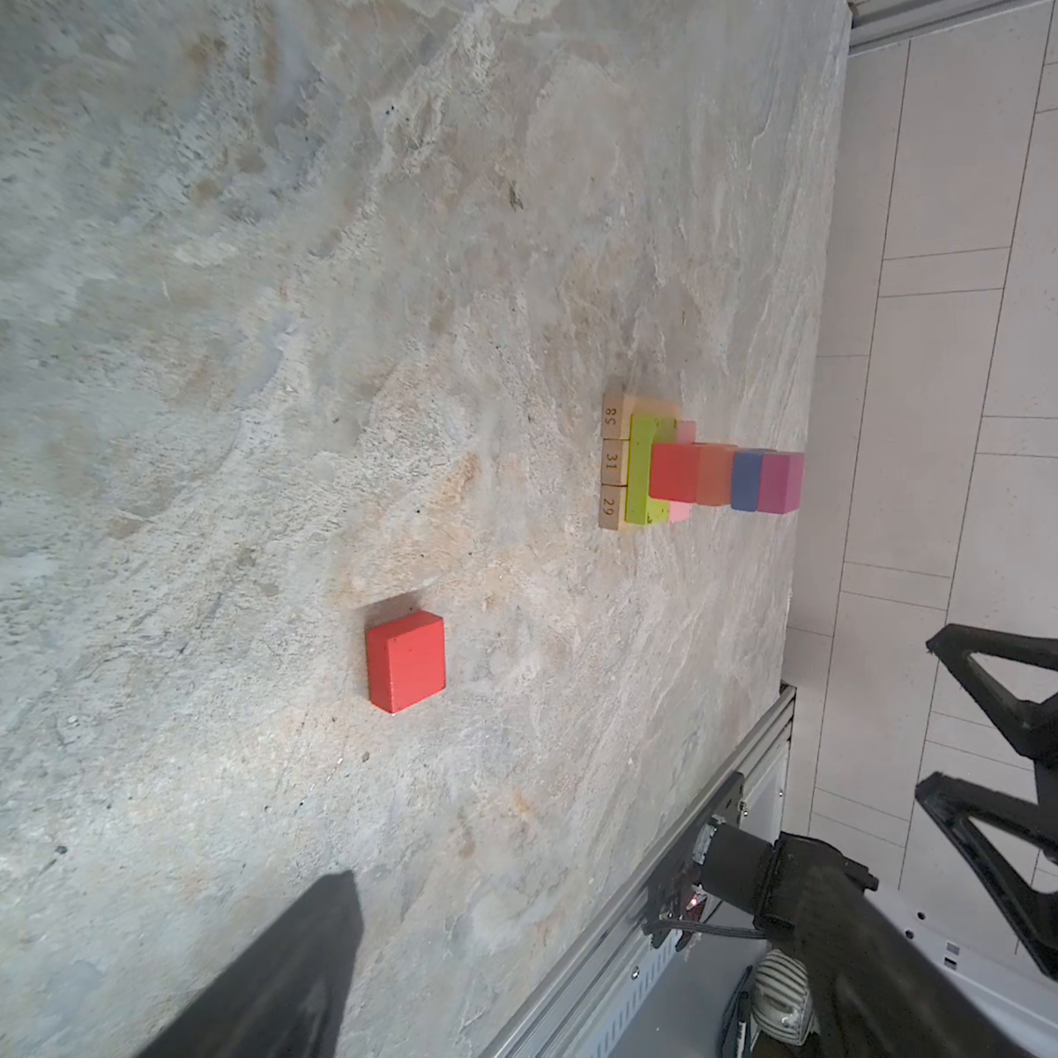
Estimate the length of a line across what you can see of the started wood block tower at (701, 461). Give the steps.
Actual span ≈ 11.4 cm
Edge pixels: (601, 459), (803, 465)
Span in pixels = √((803 − 601)² + (465 − 459)²) = 202 px
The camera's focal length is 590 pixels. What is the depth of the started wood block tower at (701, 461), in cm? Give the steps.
Distance = focal length × actual span ÷ span in pixels = 590 × 11.4 ÷ 202 = 33.3 cm
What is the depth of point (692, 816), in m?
0.569
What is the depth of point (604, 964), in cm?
45.7
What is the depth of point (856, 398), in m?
0.727
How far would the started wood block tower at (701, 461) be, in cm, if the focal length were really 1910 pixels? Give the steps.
Distance = focal length × actual span ÷ span in pixels = 1910 × 11.4 ÷ 202 = 107.8 cm
